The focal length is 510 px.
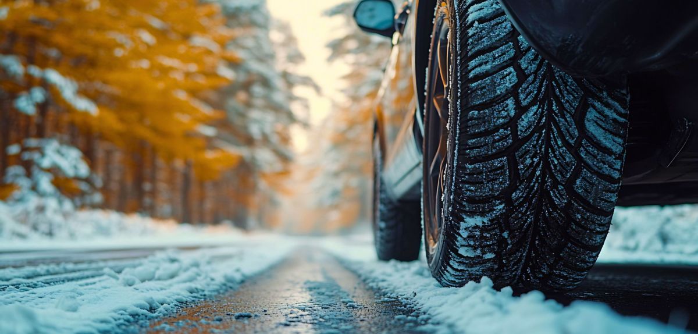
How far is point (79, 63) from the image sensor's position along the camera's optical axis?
12.6 meters

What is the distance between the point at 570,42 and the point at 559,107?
0.88 ft

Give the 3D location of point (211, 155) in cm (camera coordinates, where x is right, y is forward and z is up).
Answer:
(-425, 1577, 35)

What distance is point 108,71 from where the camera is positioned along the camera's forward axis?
10.9m

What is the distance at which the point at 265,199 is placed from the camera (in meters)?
32.2

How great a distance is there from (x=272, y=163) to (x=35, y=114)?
42.5 feet

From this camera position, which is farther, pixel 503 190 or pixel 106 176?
pixel 106 176

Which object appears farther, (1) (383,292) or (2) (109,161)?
(2) (109,161)

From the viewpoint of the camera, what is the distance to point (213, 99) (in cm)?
2162

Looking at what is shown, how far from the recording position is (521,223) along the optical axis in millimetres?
1643

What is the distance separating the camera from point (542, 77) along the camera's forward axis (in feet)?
5.20

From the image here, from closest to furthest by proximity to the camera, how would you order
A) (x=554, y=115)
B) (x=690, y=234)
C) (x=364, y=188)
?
(x=554, y=115)
(x=690, y=234)
(x=364, y=188)

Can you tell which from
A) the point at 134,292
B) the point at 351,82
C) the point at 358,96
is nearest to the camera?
the point at 134,292

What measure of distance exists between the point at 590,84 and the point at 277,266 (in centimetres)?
336

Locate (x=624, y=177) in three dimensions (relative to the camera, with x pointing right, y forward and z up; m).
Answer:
(1.09, 2.03, -0.04)

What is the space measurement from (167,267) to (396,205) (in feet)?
5.58

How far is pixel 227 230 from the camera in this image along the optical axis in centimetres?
1998

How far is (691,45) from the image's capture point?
1.32 meters

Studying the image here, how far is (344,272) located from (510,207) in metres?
2.22

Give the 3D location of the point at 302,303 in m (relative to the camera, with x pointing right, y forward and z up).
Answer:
(-0.19, 2.07, -0.55)

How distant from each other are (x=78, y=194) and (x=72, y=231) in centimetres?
455

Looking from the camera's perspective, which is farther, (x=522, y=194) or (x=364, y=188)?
(x=364, y=188)

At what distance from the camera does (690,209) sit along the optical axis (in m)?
5.51
